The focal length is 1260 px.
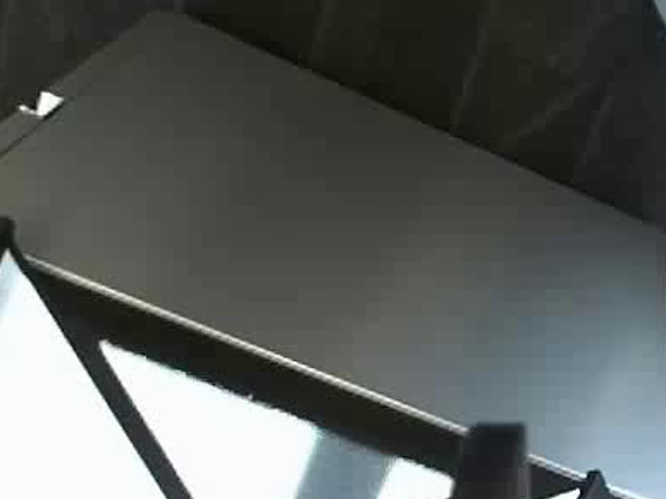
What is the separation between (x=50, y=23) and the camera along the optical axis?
1.382m

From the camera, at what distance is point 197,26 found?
1.336m

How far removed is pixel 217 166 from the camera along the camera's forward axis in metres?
1.094

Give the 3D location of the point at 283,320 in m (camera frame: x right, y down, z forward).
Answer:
(-0.033, 0.052, 0.937)

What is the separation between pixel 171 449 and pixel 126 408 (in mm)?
40

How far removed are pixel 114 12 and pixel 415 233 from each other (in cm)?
42.9

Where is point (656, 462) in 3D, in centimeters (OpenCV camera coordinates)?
(25.0, 16.7, 96.0)

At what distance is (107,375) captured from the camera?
0.881 metres

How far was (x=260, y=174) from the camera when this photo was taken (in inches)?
43.75

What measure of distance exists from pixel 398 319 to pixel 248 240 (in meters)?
0.129

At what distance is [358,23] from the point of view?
1298 mm

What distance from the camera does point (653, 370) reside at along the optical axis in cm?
107.6

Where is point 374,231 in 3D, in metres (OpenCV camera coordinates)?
(0.037, -0.015, 1.105)

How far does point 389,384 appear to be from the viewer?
36.13 inches

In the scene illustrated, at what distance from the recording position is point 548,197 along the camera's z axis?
4.266 feet
